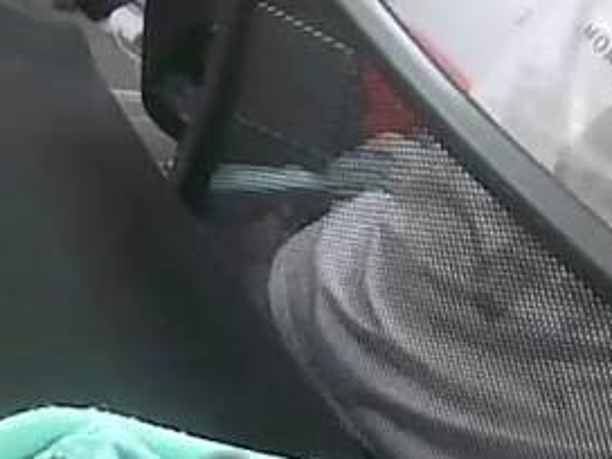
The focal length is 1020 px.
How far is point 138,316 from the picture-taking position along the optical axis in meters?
0.56

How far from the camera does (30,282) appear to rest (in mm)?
523

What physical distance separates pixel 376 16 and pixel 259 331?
19.0cm

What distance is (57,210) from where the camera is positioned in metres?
0.58

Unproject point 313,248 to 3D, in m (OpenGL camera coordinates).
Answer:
(0.005, -0.014, -0.729)

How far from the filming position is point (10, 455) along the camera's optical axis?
15.3 centimetres

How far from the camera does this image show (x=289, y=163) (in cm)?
72.4

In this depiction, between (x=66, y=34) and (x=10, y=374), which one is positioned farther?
(x=66, y=34)

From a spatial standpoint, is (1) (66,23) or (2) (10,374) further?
(1) (66,23)

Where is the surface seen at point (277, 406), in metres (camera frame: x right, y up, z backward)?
(-0.015, -0.098, -0.568)

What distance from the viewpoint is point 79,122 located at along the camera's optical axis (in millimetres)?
665

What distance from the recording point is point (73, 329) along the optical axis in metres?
0.52

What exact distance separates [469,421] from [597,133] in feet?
0.69

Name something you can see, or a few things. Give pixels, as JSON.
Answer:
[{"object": "mesh office chair", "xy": [516, 345]}]

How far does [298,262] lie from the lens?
2.433ft

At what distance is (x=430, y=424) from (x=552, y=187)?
195mm

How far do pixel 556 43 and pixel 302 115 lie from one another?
0.20m
